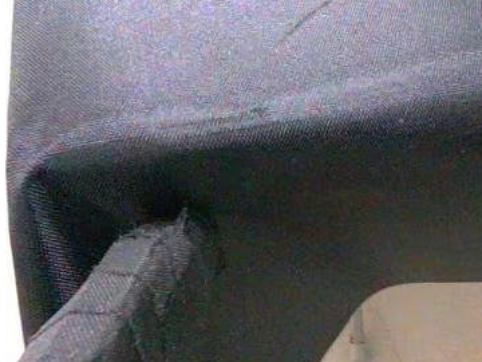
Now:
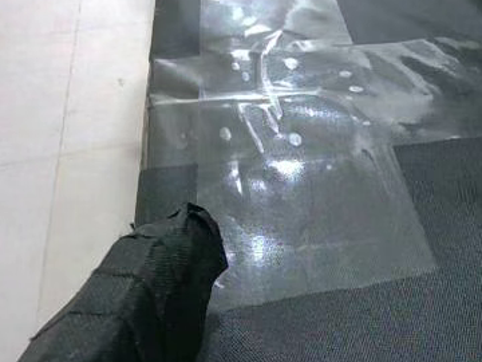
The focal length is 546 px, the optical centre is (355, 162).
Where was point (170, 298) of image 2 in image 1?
on the gripper
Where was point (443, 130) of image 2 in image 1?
out of view
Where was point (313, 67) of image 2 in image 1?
out of view
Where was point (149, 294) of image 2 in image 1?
on the gripper
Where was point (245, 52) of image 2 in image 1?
out of view
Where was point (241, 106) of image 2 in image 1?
out of view
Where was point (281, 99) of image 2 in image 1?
out of view
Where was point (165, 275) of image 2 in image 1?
on the gripper
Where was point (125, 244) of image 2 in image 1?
on the gripper
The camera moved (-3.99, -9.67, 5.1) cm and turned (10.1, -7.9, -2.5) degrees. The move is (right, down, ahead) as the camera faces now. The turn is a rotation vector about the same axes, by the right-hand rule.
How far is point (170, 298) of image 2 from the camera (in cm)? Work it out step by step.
Match in image 1: it moves with the camera, so can't triangulate
Depth ≈ 7.8 cm
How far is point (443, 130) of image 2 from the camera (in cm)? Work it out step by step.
Match in image 1: out of view, so can't triangulate
Depth ≈ 16.9 cm
